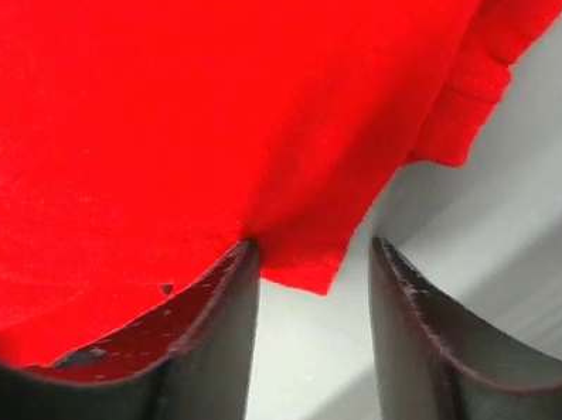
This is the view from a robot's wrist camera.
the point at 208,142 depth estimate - 12.9 cm
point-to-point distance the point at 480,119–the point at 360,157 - 2.9 cm
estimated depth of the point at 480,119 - 12.0 cm
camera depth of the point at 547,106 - 12.1 cm
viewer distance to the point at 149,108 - 12.5 cm
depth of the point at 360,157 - 12.9 cm
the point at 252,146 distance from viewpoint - 12.8 cm
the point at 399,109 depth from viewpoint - 12.0 cm
